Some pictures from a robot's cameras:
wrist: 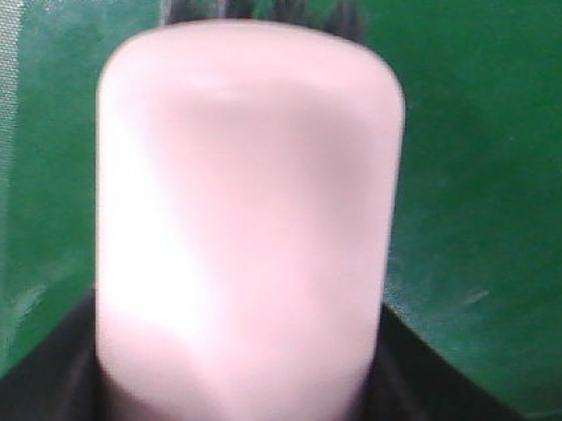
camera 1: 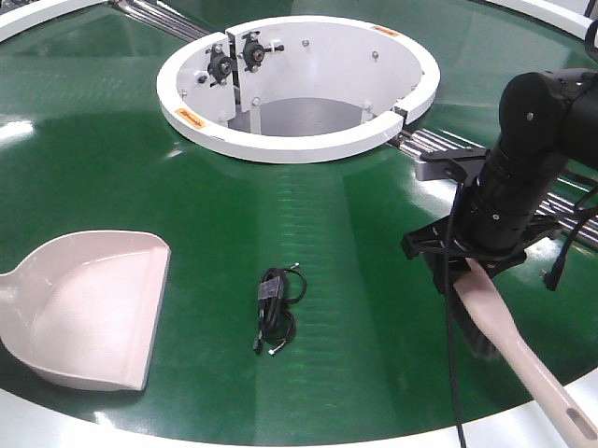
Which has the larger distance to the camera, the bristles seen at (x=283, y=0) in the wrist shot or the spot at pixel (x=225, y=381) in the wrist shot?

the bristles seen at (x=283, y=0) in the wrist shot

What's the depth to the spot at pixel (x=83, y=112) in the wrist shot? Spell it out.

twenty-two centimetres

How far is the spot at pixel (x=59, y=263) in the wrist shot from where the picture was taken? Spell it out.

twenty-three centimetres

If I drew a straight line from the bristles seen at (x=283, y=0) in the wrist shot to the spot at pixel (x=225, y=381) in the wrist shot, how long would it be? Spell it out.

fourteen centimetres

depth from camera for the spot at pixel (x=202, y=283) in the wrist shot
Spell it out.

nine centimetres

